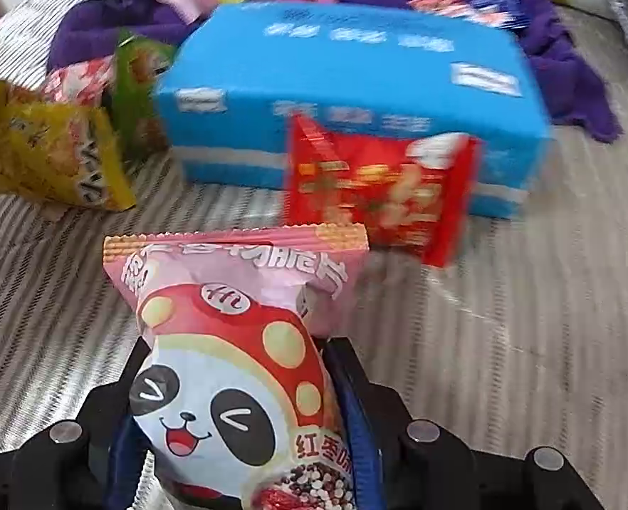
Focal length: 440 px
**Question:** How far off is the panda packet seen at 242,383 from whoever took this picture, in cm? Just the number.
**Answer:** 8.2

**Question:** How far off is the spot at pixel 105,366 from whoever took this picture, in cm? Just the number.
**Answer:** 14.8

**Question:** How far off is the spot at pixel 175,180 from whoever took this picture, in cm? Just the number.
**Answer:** 20.3

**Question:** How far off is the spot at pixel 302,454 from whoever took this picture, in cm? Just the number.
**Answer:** 8.1

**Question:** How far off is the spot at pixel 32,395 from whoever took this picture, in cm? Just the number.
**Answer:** 13.9

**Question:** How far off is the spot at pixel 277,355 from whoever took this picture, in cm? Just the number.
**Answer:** 8.9

